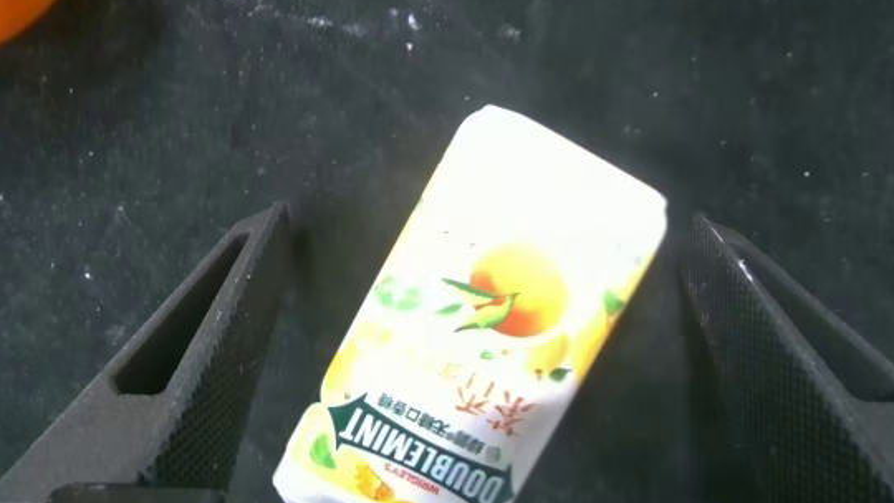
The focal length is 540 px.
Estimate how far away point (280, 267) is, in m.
0.121
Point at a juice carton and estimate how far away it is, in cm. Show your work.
Location: (474, 333)
Opposite edges: (369, 293), (568, 404)
Span in pixels = sqrt((568 - 369)**2 + (404 - 293)**2) = 228 px
Real span ~ 4.0 cm
Depth = focal length * real span / span in pixels = 540 * 4.0 / 228 = 9.5 cm
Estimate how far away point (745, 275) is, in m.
0.100
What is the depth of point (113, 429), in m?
0.072
